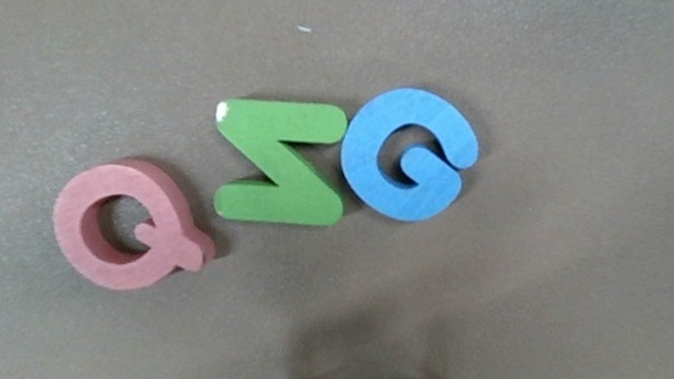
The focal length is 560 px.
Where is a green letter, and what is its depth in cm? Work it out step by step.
Location: (258, 127)
Opposite edges: (276, 221), (282, 102)
Apparent size = sqrt((282 - 276)^2 + (221 - 102)^2) = 119 px
True size: about 2.9 cm
Depth = focal length * true size / apparent size = 560 * 2.9 / 119 = 13.6 cm
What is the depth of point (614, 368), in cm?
15.4
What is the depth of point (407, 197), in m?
0.135
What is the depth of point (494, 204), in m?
0.144
